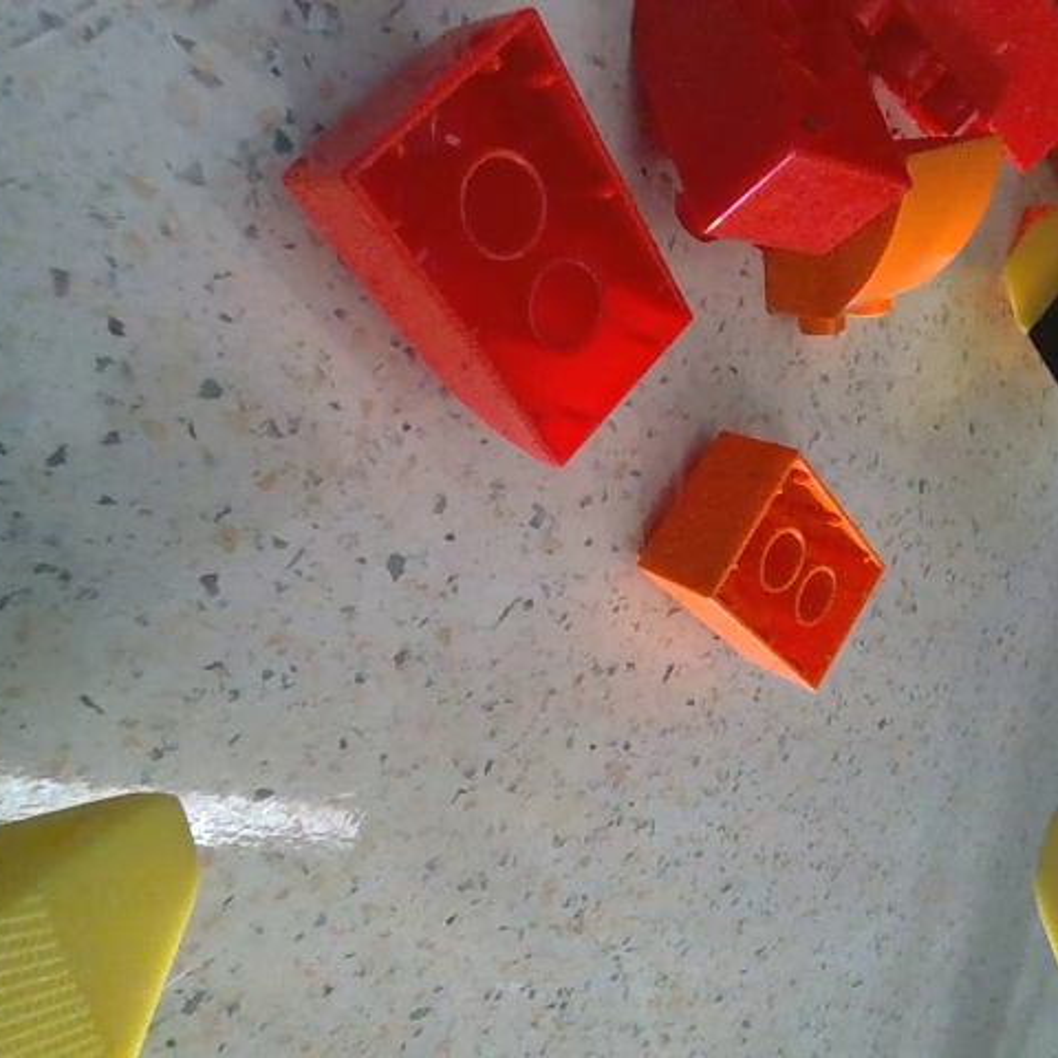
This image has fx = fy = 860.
If you stood behind the camera looking the way it points, which hand would be on the side of the orange lego at column 757, row 549: right or left? Answer: right
If the aim is to nudge the orange lego at column 757, row 549 so it ends up further from the red lego at column 466, row 192, should the gripper contact the orange lego at column 757, row 549 on its left or right side from the camera's perspective? Answer: left
Sorting items by how far they are from the camera, closest first, does the orange lego at column 757, row 549 come after the red lego at column 466, row 192? Answer: yes
If this photo were flipped upside down, would the orange lego at column 757, row 549 appear below the red lego at column 466, row 192? Answer: no
